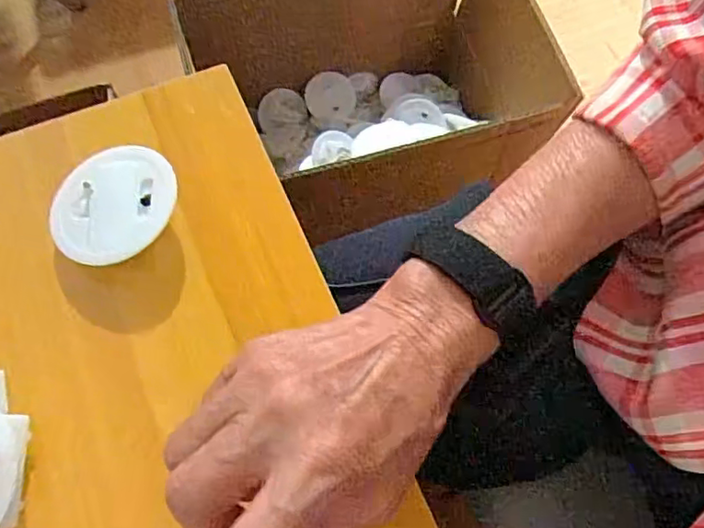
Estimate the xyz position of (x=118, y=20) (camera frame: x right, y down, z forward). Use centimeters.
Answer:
(-40.5, -42.1, 103.5)

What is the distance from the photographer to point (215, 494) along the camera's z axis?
0.204 m

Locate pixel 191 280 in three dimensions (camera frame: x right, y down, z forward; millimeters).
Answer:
(-83, 8, 311)

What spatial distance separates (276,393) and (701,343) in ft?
0.638

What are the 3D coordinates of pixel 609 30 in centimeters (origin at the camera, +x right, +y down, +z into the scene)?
(44.2, -40.0, 102.5)

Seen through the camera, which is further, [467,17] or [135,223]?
[467,17]

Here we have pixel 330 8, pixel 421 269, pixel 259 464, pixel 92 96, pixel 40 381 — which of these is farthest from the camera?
pixel 330 8

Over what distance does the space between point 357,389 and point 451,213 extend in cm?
21.1

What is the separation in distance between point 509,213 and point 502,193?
0.014 meters

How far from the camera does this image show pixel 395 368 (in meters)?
0.225

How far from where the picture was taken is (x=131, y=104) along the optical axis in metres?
0.344

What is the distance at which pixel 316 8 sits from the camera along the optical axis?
29.21 inches

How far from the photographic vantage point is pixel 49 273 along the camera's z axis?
0.299 metres

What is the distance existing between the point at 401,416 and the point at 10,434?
6.82 inches

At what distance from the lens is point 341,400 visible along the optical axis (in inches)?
8.08

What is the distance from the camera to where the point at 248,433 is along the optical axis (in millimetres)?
202

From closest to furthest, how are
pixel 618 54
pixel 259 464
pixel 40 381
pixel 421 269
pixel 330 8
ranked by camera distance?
pixel 259 464, pixel 421 269, pixel 40 381, pixel 330 8, pixel 618 54

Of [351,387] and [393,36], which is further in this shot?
[393,36]

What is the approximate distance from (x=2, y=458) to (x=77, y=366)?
5.0 centimetres

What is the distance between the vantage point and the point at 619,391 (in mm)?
301

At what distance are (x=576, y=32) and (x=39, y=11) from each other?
0.872 metres

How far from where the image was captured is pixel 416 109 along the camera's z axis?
2.280 feet

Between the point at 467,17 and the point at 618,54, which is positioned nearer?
the point at 467,17
